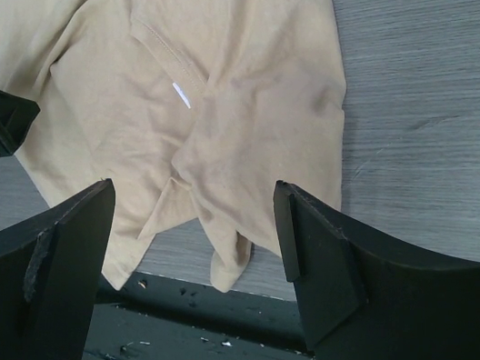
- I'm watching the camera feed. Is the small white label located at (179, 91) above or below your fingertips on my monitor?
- above
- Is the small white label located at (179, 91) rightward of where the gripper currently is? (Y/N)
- N
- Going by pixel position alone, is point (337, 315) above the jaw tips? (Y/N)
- N
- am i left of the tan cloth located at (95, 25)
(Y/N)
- N
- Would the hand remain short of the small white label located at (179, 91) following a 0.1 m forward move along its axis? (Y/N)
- Y
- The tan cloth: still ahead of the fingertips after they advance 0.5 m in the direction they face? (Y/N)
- N
